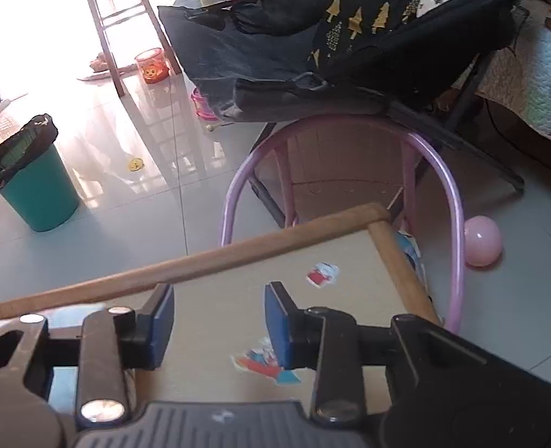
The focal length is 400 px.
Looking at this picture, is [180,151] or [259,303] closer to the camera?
[259,303]

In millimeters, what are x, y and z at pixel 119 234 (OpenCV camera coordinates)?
(-424, 32, 1042)

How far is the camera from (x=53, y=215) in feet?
3.588

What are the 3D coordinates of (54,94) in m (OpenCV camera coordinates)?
(-1.305, -0.769, 2.054)

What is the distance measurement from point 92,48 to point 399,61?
7.555ft

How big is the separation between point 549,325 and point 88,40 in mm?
2637

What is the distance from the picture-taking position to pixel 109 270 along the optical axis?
951mm

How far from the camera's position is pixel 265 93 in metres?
0.420

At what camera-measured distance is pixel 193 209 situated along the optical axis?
3.481ft

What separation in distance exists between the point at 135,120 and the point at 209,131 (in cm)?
39.4

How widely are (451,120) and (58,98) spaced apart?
212.2 cm

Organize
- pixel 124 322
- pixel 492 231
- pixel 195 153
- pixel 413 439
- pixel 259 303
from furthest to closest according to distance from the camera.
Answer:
1. pixel 195 153
2. pixel 492 231
3. pixel 259 303
4. pixel 124 322
5. pixel 413 439

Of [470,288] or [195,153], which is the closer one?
[470,288]

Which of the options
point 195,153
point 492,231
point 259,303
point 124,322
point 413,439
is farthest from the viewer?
point 195,153

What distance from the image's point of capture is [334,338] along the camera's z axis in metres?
0.084

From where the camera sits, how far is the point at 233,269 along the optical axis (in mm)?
278

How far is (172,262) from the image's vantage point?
0.285 m

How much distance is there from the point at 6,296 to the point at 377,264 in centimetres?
107.5

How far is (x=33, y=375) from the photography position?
62 mm

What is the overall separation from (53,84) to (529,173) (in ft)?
8.494

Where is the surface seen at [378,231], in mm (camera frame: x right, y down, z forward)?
(72, 6, 274)

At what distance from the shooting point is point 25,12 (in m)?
1.911

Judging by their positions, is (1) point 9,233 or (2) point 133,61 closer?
(1) point 9,233
